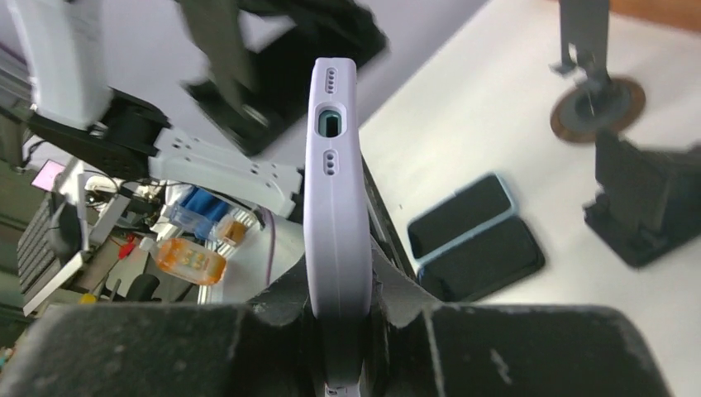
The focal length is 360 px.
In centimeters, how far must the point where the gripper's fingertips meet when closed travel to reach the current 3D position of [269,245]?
70.2

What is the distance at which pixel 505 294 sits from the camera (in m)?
0.388

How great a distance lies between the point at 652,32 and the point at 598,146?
232mm

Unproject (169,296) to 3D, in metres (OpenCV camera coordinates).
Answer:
(-1.426, 0.768, 2.820)

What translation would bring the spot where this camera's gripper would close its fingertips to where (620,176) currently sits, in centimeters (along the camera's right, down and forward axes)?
(22.7, -3.6, 14.4)

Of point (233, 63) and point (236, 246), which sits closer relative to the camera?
point (233, 63)

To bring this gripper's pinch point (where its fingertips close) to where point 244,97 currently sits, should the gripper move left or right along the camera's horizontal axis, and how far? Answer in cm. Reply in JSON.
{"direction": "left", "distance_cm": 5.5}

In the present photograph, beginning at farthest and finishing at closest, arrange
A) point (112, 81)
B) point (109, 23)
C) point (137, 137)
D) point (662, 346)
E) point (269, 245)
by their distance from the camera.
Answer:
point (269, 245) > point (112, 81) > point (109, 23) > point (137, 137) > point (662, 346)

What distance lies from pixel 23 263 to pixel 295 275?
94.0 cm

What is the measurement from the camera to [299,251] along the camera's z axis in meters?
0.716

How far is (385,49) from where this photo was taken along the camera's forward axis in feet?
0.708

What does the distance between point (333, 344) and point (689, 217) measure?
353 millimetres

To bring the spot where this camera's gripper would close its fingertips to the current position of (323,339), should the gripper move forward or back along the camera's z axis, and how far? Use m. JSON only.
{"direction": "back", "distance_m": 0.068}

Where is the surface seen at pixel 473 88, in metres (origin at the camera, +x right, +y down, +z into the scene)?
(0.205, -0.182, 0.585)

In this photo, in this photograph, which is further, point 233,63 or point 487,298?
point 487,298

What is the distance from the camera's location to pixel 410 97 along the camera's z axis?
706 millimetres

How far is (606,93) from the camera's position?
40.2 centimetres

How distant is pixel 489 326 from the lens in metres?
0.033

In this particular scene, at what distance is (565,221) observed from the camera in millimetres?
380

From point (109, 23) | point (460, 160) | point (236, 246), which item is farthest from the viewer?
point (236, 246)

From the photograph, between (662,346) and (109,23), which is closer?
(662,346)

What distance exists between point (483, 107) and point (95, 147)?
20.82 inches

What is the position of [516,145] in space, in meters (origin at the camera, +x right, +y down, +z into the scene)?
(0.222, -0.071, 0.472)

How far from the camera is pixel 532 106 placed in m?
0.483

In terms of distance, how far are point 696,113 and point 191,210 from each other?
1130 millimetres

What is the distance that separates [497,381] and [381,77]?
802 mm

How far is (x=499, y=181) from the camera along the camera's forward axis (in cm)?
45.1
